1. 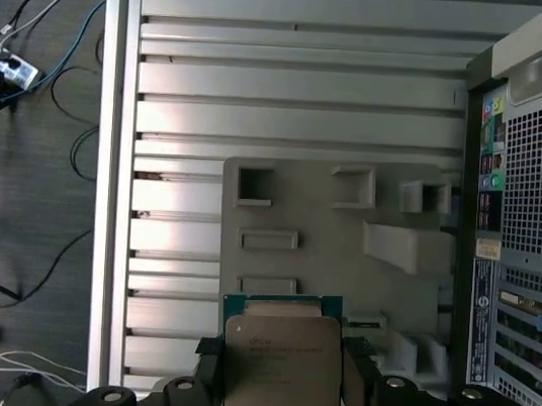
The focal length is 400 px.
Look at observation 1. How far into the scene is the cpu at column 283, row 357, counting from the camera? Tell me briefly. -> Roughly 141 mm.
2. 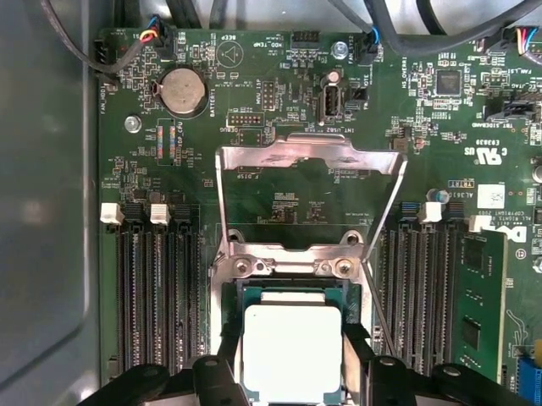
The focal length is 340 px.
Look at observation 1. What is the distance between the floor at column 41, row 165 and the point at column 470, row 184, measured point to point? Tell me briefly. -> 1223 mm or so.
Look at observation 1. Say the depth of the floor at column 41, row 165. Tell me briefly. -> It's about 1209 mm away.
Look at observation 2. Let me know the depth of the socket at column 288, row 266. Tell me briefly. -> Maybe 152 mm.
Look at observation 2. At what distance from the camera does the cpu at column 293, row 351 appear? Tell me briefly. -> 143 mm, roughly.
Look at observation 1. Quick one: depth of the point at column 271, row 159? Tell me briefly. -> Approximately 397 mm.
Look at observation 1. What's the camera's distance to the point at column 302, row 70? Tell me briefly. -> Depth: 405 mm.
